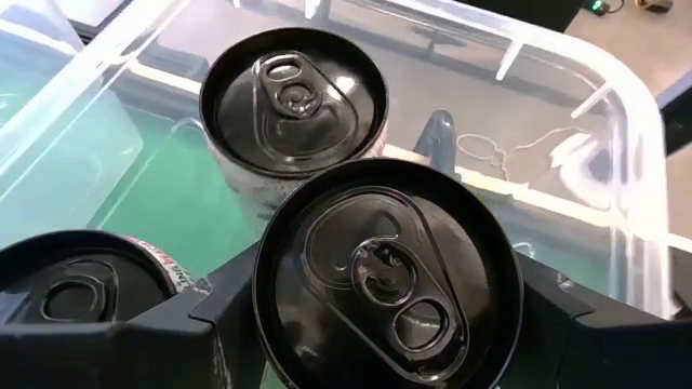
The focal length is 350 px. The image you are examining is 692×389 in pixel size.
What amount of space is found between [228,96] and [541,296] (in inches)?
3.68

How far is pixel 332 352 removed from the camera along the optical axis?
0.073 metres

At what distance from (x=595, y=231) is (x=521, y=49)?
0.660 ft

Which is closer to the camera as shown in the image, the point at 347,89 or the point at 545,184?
the point at 347,89

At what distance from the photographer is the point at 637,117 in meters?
0.118

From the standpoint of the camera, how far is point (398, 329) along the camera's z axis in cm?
7.3

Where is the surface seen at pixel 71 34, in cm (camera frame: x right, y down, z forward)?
(-14.0, -8.2, 17.8)

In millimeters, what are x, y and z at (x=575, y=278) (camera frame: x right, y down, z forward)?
(166, 60, 251)

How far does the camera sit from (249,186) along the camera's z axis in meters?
0.098

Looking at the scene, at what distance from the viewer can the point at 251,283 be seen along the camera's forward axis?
76mm

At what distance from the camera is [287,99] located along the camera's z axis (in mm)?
97

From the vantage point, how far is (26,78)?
11.28 inches

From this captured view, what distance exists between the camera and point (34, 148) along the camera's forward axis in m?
0.108

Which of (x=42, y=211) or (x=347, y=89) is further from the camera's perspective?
(x=42, y=211)

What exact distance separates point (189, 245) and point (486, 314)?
218 mm

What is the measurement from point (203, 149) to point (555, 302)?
0.266 meters

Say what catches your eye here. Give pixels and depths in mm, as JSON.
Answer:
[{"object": "soda can", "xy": [377, 260], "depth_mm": 76}]

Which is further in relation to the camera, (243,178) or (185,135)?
(185,135)
